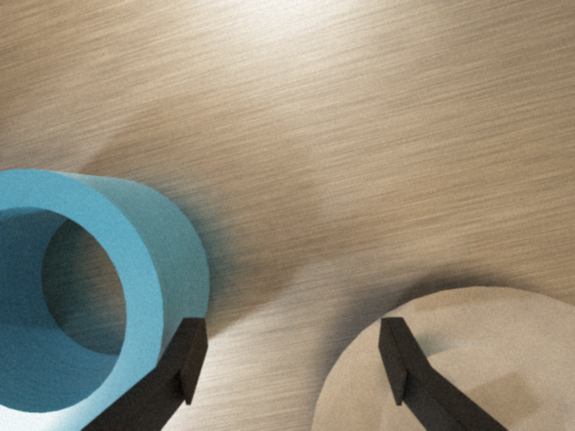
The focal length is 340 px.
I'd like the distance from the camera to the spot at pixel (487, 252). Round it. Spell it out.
fifteen centimetres
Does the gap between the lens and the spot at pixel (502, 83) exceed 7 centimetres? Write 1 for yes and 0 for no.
1
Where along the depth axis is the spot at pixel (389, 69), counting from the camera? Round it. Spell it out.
fifteen centimetres
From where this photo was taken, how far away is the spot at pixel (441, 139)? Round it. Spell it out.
fifteen centimetres
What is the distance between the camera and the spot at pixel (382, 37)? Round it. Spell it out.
fifteen centimetres
